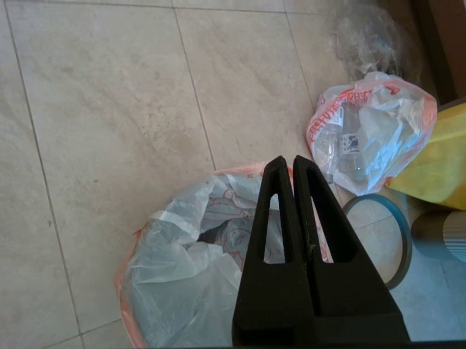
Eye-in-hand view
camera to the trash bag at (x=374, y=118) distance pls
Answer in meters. roughly 0.687 m
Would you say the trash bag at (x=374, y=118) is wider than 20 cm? yes
